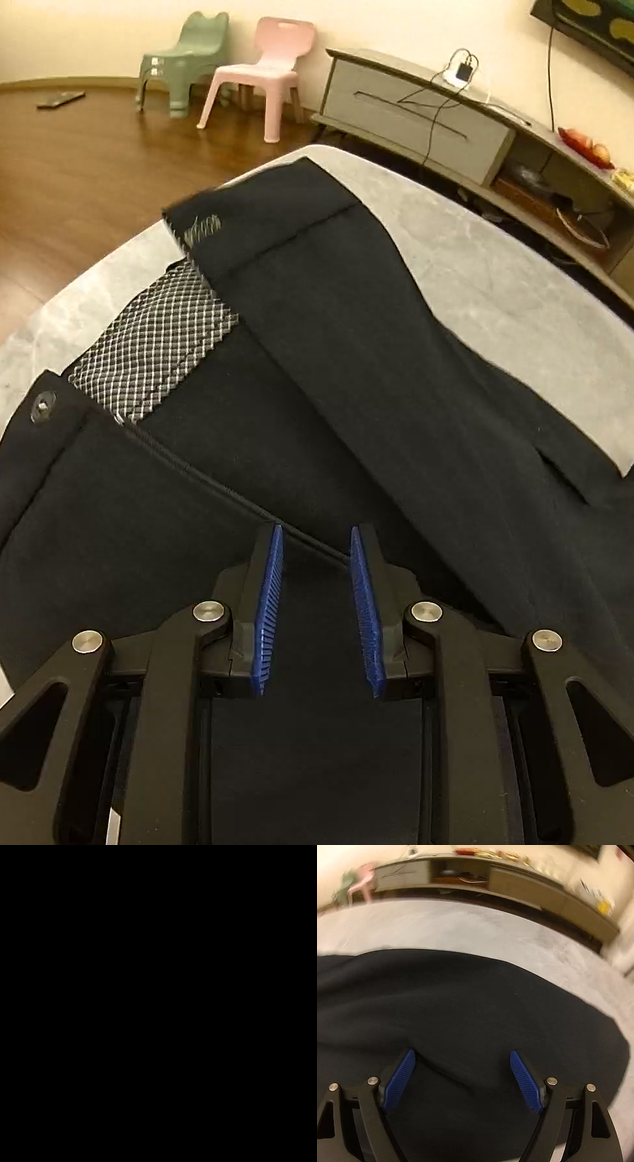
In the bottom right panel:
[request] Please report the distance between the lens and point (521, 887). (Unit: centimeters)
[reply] 99.5 centimeters
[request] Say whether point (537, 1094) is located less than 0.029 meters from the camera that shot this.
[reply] nope
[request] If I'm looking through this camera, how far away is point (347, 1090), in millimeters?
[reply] 52 millimeters
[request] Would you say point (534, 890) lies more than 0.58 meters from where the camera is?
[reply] yep
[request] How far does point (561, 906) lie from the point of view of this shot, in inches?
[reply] 40.6 inches
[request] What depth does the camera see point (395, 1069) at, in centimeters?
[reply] 7.5 centimeters
